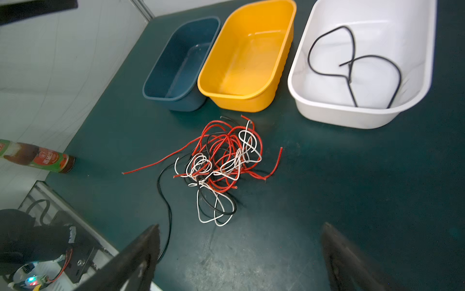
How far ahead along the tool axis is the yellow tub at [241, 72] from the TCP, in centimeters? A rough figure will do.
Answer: 36
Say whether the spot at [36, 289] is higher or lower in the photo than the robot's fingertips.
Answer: Lower
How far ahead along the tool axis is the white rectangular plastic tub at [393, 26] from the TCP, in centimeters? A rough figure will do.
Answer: 28
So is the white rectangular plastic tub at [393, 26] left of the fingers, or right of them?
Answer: right
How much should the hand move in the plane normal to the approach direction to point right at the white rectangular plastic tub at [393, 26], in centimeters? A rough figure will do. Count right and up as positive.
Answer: 28, 13
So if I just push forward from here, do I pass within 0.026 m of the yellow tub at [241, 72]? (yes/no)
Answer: No
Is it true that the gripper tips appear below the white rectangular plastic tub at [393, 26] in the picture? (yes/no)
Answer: Yes
